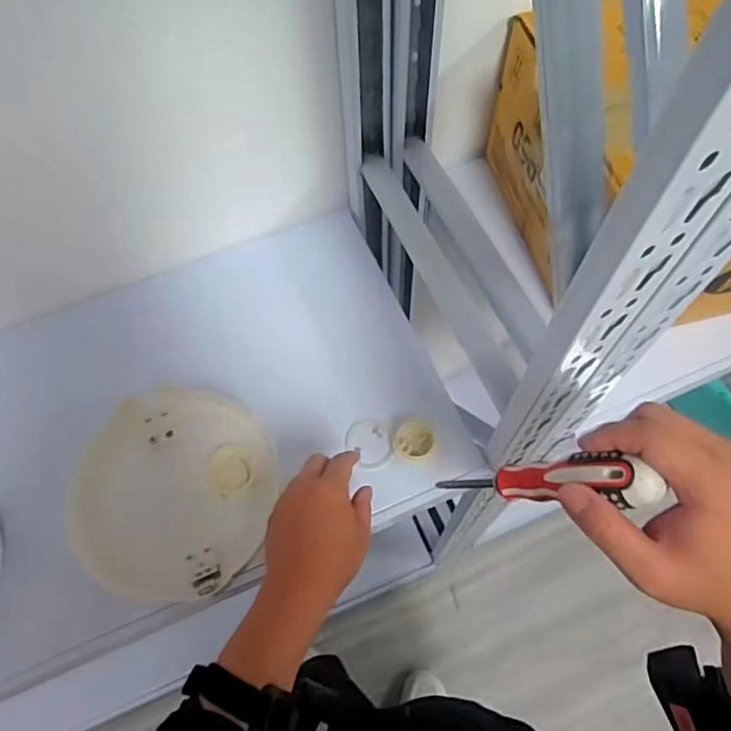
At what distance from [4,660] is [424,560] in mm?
990

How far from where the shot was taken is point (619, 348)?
0.428 m

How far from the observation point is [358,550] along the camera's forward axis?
0.491 meters

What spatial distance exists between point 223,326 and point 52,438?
0.814 feet

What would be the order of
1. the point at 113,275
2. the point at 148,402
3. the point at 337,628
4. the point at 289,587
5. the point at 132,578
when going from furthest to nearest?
1. the point at 337,628
2. the point at 113,275
3. the point at 148,402
4. the point at 132,578
5. the point at 289,587

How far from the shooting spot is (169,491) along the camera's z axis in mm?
618

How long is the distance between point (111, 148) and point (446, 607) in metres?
1.270

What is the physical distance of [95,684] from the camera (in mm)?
1627

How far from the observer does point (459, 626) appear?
4.760ft

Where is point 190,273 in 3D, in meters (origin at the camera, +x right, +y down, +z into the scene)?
(-0.236, -0.124, 0.779)

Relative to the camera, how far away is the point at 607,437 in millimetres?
334

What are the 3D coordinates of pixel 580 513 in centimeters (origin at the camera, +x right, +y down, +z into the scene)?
(12.2, 8.4, 32.8)

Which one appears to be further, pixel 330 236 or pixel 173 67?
pixel 330 236

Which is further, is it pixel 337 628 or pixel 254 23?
pixel 337 628

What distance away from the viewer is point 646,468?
31.3 centimetres

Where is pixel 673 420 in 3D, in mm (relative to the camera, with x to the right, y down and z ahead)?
(168, 30, 315)

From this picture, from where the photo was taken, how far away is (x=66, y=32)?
61.6cm

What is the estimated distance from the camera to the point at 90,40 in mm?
627

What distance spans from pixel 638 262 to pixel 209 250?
24.03 inches

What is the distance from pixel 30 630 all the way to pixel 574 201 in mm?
731

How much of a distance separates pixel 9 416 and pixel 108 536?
0.784 ft

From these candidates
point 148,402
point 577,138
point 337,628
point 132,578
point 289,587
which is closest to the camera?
point 577,138

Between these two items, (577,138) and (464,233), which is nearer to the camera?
(577,138)
